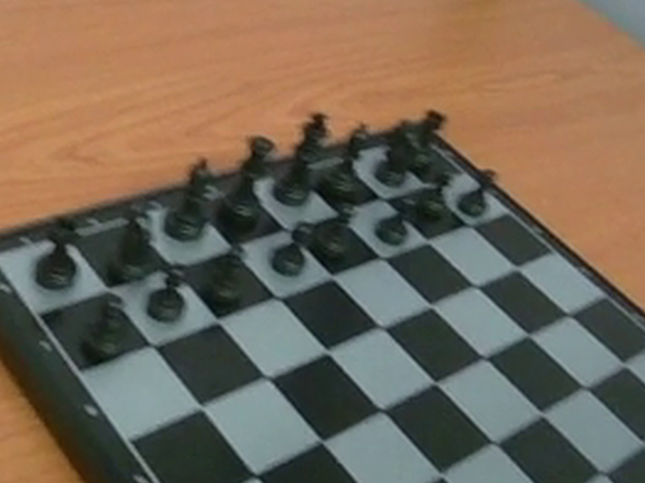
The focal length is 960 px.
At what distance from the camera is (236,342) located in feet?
1.207

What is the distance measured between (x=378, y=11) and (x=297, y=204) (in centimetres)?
26.5

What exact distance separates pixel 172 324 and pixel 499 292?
15.9 centimetres

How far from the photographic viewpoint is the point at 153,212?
0.409 meters

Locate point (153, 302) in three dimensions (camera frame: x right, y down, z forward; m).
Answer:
(-0.065, 0.023, 0.362)

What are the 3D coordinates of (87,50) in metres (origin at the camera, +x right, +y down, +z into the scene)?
(-0.129, -0.104, 0.515)

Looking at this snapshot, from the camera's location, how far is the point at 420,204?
0.472 metres

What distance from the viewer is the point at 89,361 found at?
0.336 m

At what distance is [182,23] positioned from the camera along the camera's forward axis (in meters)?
0.571

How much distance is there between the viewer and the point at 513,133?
59.6 centimetres

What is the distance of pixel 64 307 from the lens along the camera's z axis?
35.2cm

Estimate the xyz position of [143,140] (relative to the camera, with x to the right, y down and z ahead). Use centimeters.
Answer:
(-8.9, -5.0, 47.1)

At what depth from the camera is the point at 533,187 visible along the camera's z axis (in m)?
0.555

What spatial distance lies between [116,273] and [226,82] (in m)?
0.196

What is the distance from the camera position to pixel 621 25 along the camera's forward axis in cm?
85.8

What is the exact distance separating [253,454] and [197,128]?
214 mm

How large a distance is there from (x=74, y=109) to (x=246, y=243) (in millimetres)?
128
